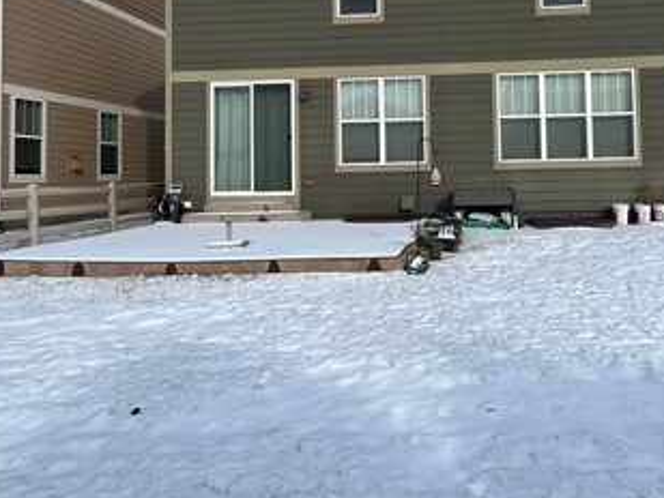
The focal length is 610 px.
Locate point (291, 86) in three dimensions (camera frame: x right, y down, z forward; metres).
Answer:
(-0.70, -2.98, 11.06)

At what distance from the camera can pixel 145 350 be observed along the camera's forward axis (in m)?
4.87

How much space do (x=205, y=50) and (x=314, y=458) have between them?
973 centimetres

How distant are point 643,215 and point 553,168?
169 cm

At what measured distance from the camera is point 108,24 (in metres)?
15.0

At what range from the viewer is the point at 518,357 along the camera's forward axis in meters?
4.18

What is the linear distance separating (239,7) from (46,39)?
4.62m

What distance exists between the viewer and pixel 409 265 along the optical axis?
22.7 ft

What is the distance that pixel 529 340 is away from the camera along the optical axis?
451cm

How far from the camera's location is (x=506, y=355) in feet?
13.9

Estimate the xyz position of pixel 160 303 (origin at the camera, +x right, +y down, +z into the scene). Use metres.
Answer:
(-1.55, 0.46, 6.24)

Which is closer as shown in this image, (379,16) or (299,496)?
(299,496)

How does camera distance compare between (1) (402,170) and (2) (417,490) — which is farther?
(1) (402,170)

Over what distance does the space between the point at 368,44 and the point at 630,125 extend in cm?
488

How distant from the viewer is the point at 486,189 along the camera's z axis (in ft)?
33.5

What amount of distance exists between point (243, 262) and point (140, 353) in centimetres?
259

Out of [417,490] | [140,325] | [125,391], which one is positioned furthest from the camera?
[140,325]

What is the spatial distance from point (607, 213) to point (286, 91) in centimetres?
611

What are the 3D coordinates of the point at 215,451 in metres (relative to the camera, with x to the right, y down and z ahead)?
(-0.52, 0.95, 3.30)

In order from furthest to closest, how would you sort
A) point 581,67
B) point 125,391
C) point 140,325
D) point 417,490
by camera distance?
point 581,67, point 140,325, point 125,391, point 417,490

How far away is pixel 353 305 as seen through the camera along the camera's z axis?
572 centimetres

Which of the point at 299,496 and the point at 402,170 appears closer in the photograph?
the point at 299,496

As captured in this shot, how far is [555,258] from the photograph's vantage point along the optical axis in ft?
23.9
